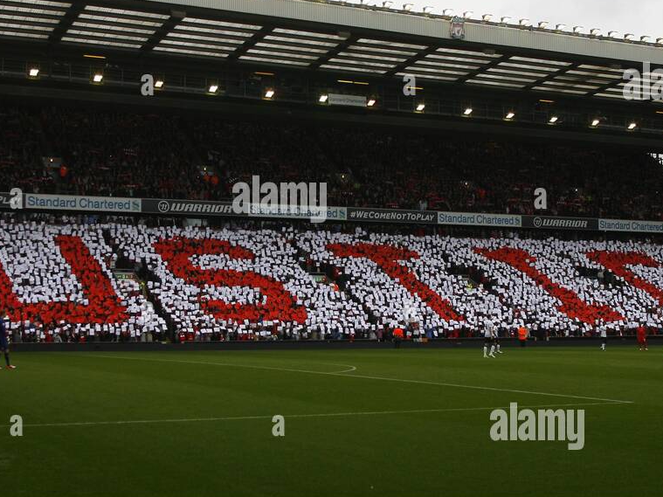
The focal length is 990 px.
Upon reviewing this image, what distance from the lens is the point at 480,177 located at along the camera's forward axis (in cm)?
7502

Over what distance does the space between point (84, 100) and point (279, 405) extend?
49.7 metres

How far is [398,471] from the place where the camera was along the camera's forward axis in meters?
12.1

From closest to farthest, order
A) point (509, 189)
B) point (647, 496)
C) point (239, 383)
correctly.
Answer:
point (647, 496) < point (239, 383) < point (509, 189)

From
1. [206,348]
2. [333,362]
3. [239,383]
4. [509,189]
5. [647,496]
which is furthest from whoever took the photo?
[509,189]

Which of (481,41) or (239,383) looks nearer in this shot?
(239,383)

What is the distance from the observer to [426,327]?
57624mm

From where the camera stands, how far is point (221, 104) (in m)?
67.0

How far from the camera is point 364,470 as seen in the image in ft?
40.0

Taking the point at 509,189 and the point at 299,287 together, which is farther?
the point at 509,189

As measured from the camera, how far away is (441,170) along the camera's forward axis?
74485 millimetres

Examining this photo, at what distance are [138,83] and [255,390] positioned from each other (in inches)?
1604

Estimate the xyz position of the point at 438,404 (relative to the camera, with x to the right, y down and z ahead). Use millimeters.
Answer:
(2157, 3148, 20183)

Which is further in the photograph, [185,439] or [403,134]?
[403,134]

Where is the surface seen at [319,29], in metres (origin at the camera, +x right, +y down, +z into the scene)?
(-0.68, -12.13, 54.91)

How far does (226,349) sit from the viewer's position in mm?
49151

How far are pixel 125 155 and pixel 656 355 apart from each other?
117 feet

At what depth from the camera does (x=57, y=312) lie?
4900cm

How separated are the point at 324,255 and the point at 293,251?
2.02m

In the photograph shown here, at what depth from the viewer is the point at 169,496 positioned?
10423 mm

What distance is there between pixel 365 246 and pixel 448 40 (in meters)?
15.1

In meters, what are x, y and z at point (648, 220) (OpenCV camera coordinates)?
(23.98, -2.12, 76.66)

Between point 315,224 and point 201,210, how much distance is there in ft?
28.6
